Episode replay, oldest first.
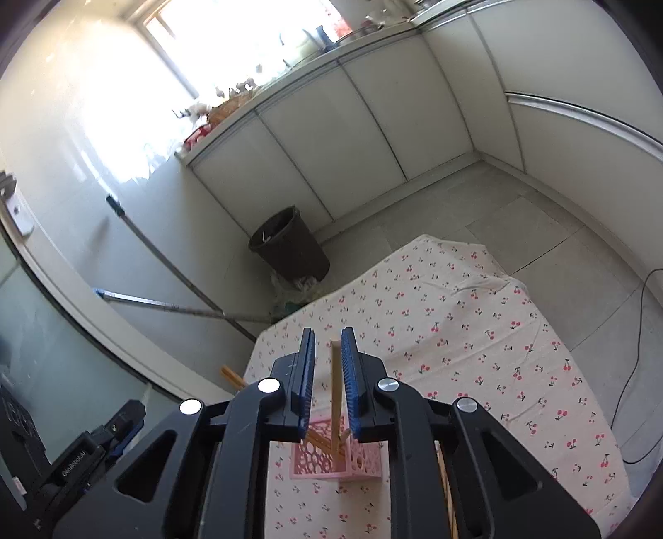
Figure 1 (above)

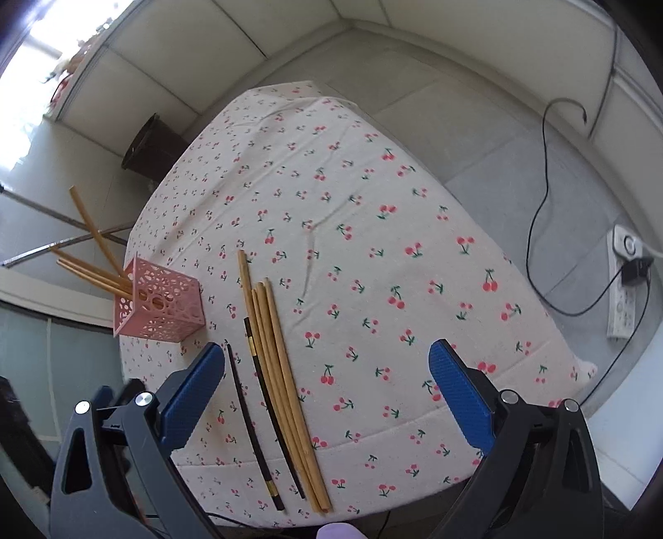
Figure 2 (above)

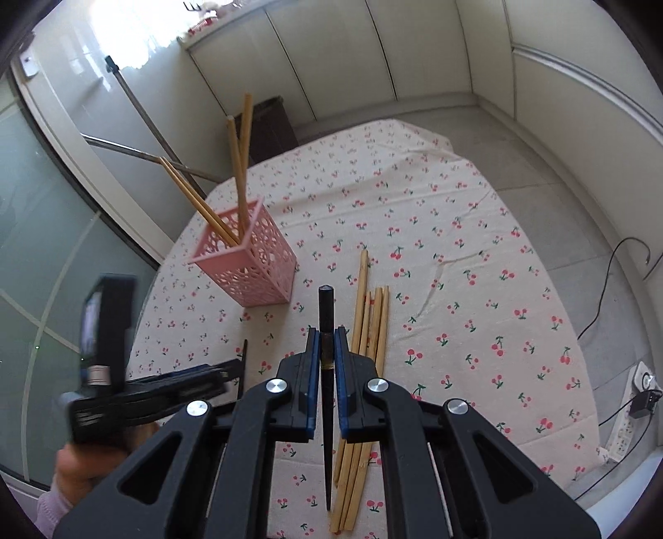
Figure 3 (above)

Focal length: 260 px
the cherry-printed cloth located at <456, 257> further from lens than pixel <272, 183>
Nope
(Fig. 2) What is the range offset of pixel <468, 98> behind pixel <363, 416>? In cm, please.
My estimate is 29 cm.
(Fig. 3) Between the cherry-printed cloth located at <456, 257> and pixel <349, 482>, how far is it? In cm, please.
I'd say 24 cm.
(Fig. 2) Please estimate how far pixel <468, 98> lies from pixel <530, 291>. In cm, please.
Around 61 cm, point to point.
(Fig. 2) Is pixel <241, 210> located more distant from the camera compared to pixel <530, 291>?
Yep
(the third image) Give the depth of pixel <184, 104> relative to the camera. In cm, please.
About 73 cm.
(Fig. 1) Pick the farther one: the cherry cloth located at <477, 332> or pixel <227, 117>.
Pixel <227, 117> lies farther out.
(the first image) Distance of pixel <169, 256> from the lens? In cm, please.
71 cm, roughly.
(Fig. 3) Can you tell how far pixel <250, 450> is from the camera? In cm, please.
I'd estimate 5 cm.
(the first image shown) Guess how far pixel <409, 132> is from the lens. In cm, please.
That's 96 cm.
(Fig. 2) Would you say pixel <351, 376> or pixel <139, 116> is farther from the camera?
Pixel <139, 116> is the farther one.
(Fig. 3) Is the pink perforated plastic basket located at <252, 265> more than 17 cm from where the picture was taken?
Yep
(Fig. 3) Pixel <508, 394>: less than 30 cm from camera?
Yep
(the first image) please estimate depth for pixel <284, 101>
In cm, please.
Roughly 86 cm from the viewpoint.
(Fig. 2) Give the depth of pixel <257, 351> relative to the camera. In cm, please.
Pixel <257, 351> sits about 23 cm away.
